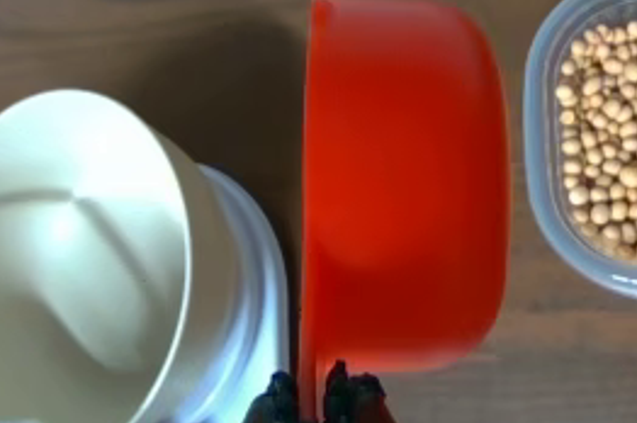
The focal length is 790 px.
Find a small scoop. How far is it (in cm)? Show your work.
Location: (407, 188)
Edges: (305, 199), (509, 205)
Apparent span = sqrt((509 - 305)^2 + (205 - 199)^2) = 204 px
True span ≈ 2.6 cm
Distance = focal length * true span / apparent span = 790 * 2.6 / 204 = 10.1 cm
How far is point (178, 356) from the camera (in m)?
0.308
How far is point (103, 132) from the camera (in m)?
0.376
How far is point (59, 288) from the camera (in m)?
0.423
